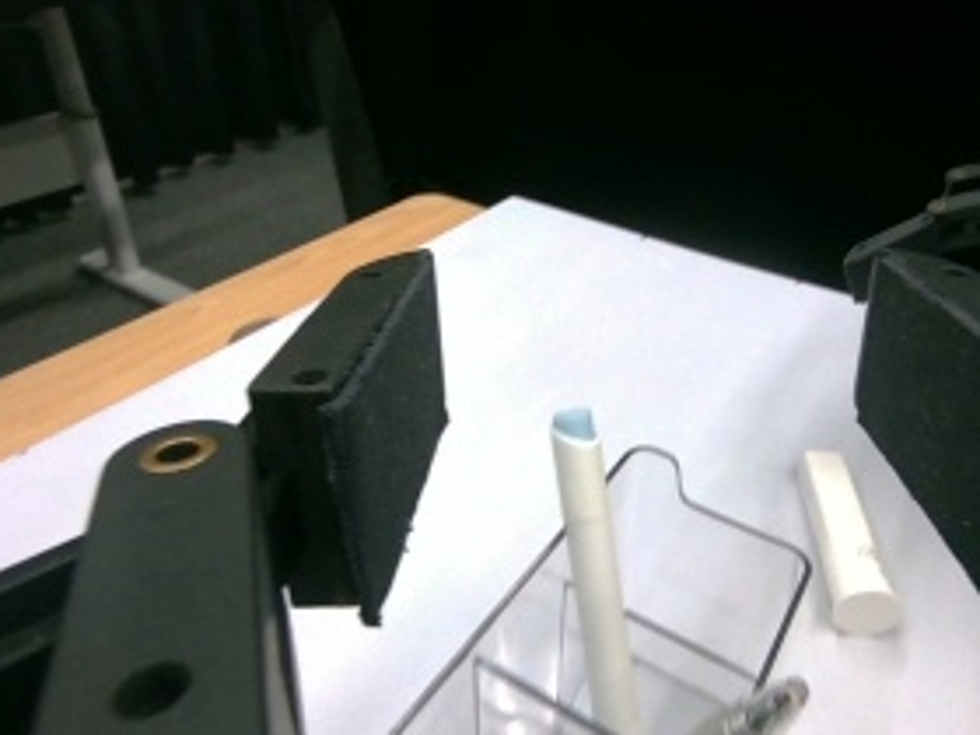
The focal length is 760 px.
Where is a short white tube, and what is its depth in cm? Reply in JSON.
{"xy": [845, 540], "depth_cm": 31.5}
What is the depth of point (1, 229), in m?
1.99
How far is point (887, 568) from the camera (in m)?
0.31
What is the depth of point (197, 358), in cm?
45.3
